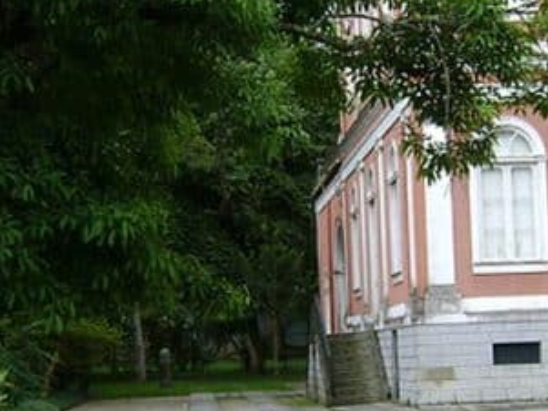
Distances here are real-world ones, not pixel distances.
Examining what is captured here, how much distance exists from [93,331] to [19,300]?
58.1ft

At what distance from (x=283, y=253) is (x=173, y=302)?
3576 centimetres

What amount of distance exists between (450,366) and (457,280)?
1.59 m

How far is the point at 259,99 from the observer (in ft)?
37.6

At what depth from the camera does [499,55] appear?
36.0 ft

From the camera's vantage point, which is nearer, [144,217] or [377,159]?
[144,217]

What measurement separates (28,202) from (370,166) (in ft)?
75.8

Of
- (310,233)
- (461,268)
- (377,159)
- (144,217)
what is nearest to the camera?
(144,217)

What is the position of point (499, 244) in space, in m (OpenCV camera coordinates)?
(4.19, 0.72, 25.57)

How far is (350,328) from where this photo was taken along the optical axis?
3542 centimetres

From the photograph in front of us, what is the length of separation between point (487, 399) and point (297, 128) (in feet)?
41.7

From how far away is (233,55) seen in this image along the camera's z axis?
10.3 meters

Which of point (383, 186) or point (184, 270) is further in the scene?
point (383, 186)

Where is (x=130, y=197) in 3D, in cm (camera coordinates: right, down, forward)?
(-97, -5, 944)

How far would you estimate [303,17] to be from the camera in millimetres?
11112

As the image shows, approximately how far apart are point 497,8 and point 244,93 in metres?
2.14

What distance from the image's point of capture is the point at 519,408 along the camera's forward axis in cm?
2377

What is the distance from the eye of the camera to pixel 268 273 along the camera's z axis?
45.9 metres

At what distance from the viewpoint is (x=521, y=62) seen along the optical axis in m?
11.2

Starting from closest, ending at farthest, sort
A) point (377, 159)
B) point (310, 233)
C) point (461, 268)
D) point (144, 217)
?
point (144, 217) → point (461, 268) → point (377, 159) → point (310, 233)

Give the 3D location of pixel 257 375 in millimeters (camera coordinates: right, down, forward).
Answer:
(-585, 6185, 50499)

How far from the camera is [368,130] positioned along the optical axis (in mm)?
31514
